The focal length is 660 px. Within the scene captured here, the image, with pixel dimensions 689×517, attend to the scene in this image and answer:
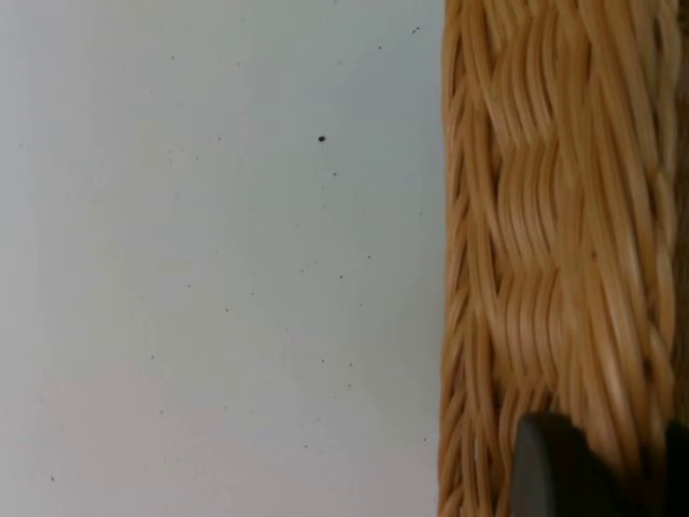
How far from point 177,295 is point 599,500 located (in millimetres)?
162

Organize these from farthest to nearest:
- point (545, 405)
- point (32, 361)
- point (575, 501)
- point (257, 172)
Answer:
point (257, 172)
point (32, 361)
point (545, 405)
point (575, 501)

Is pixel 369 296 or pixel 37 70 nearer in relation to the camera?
pixel 37 70

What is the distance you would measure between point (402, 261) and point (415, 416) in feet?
0.197

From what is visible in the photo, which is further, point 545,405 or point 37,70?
point 37,70

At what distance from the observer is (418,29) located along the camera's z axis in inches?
10.26

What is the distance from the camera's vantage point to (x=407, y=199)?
25.7 centimetres

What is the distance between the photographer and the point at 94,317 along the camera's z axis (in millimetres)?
207

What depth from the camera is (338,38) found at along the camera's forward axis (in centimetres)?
24.6

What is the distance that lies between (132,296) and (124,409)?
36mm

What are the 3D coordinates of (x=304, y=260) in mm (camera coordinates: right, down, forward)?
(-16, -4, 238)

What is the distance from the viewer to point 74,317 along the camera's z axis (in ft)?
0.673

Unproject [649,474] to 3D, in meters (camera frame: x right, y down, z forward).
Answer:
(0.050, 0.034, 0.110)

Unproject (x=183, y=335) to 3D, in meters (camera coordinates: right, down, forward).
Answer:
(-0.055, 0.022, 0.219)

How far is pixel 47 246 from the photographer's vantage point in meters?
0.203

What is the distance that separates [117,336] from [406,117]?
0.437 feet

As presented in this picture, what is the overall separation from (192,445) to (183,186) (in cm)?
8.6

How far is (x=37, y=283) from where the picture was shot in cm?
20.1

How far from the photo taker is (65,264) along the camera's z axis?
8.06 inches

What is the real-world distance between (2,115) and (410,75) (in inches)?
5.66

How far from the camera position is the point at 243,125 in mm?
231

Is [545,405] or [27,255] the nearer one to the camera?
[545,405]

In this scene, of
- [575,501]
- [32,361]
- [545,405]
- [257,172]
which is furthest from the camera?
[257,172]
